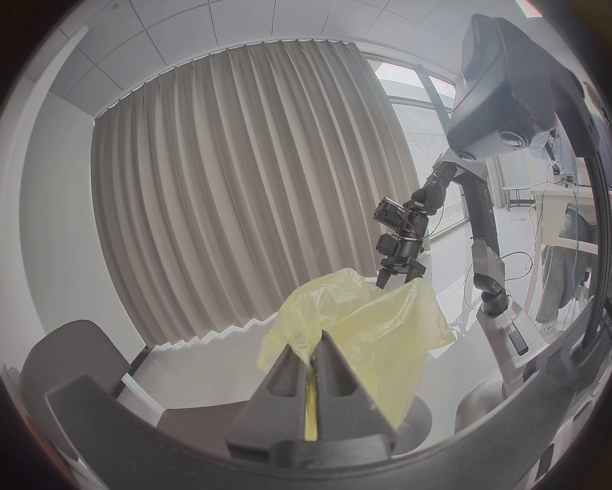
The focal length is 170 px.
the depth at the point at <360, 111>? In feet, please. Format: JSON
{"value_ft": 4.3}

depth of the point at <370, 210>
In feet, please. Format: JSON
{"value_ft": 4.8}

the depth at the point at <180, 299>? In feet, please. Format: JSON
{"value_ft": 4.1}

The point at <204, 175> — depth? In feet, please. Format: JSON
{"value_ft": 3.8}

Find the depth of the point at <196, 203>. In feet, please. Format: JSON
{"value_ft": 3.9}

